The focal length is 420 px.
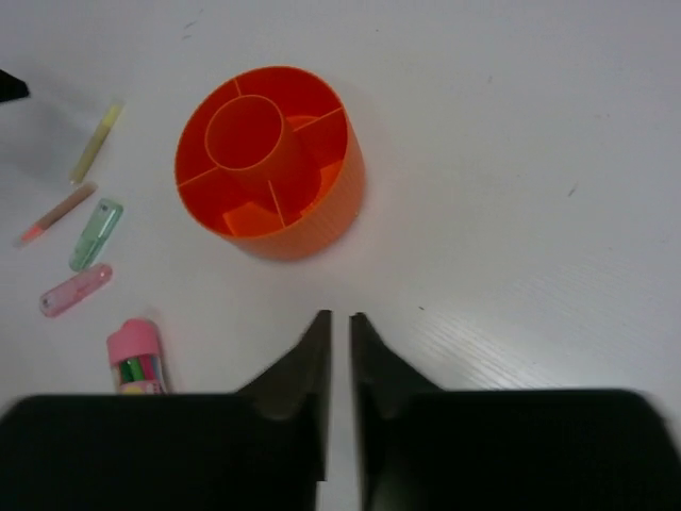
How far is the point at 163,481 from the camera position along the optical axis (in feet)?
0.098

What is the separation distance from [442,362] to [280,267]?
0.169 meters

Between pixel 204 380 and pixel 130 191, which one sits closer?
pixel 204 380

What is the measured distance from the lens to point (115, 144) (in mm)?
483

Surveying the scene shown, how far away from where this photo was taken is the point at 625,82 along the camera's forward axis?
1.208 ft

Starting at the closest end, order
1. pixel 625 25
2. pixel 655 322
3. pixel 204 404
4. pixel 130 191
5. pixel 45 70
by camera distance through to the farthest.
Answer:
pixel 204 404 < pixel 655 322 < pixel 625 25 < pixel 130 191 < pixel 45 70

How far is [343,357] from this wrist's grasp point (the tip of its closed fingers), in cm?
22.2

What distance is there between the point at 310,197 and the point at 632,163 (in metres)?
0.276

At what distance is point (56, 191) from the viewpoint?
0.485 m

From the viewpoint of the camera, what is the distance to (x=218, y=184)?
34.9 centimetres

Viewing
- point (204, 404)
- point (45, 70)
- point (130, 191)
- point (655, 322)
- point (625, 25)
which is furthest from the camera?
point (45, 70)

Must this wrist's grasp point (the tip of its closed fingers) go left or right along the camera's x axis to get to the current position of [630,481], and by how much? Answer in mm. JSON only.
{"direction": "right", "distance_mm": 23}

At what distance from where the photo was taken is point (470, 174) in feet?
1.243

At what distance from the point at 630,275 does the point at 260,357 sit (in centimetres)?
31.7

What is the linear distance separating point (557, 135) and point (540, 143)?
0.052 ft

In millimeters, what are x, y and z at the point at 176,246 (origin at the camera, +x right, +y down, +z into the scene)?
(-177, -15, 429)

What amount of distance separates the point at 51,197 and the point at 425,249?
17.10 inches

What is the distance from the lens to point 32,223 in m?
0.481

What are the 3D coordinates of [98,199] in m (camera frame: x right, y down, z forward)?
(-0.282, -0.069, 0.468)

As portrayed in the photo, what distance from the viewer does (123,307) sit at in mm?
425

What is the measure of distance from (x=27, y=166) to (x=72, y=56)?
0.514 feet

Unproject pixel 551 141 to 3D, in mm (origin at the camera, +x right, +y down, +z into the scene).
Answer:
(181, -106, 370)

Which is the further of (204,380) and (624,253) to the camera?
(204,380)

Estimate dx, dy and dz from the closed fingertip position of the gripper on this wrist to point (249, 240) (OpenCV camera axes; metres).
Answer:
(-0.070, -0.037, 0.162)

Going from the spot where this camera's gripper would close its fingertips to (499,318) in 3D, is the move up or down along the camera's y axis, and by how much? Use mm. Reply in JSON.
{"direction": "down", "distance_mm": 26}

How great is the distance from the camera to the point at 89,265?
44.7 centimetres

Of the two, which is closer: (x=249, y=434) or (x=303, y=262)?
(x=249, y=434)
